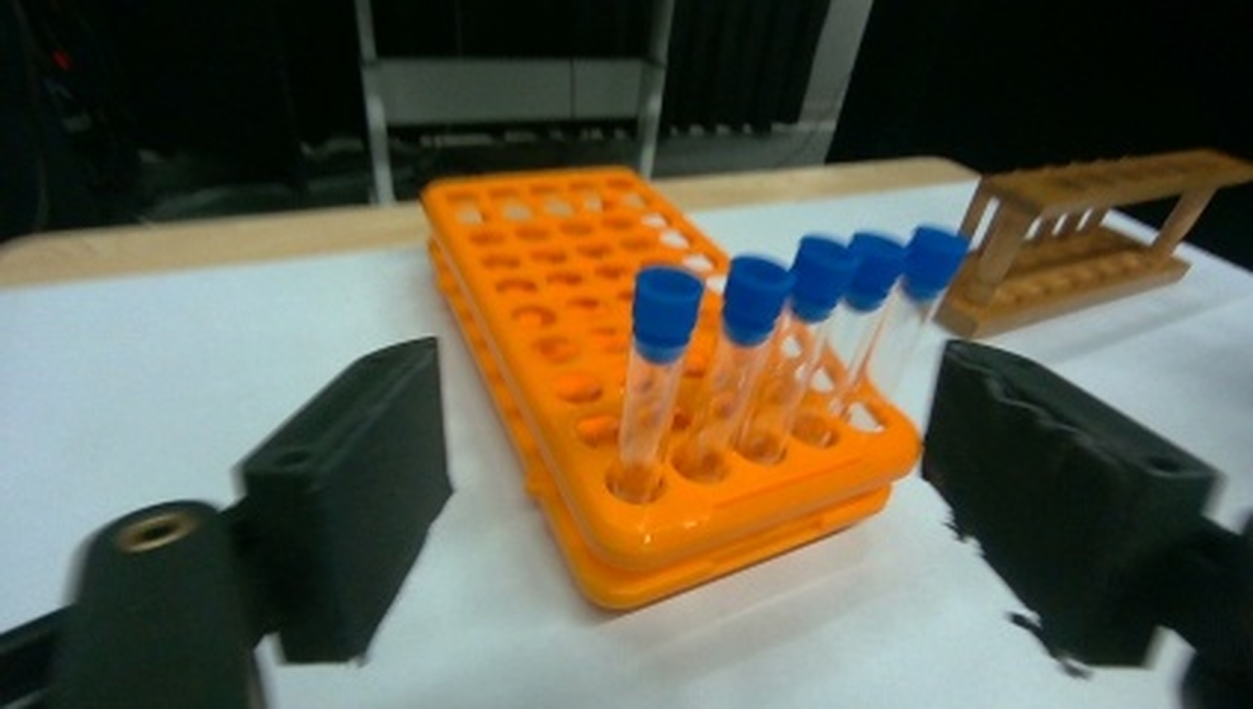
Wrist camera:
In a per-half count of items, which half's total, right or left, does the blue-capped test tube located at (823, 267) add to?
right
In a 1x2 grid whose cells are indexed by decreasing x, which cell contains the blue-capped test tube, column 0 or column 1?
column 0
